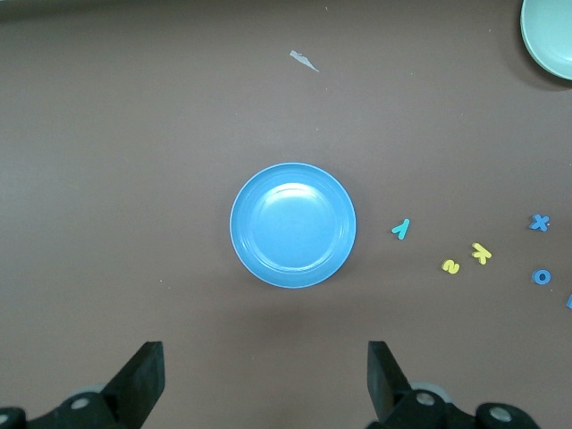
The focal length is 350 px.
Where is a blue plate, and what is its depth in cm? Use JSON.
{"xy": [292, 214], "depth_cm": 55.8}
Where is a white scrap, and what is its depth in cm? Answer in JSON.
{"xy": [297, 55], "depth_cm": 55.0}
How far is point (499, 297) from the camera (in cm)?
56.5
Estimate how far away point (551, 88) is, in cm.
54.1
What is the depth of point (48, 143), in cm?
57.1
